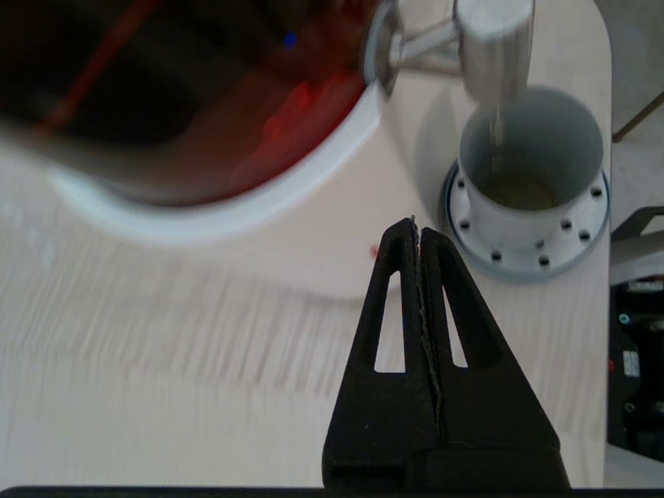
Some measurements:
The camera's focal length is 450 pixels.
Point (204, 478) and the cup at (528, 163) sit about 40 cm from each other.
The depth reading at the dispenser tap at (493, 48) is 16 cm.
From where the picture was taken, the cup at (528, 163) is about 31 cm away.
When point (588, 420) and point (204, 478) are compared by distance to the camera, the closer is point (588, 420).
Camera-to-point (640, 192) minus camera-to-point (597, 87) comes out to 63 cm.
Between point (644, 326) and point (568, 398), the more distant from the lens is point (644, 326).
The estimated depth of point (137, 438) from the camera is 47 cm.
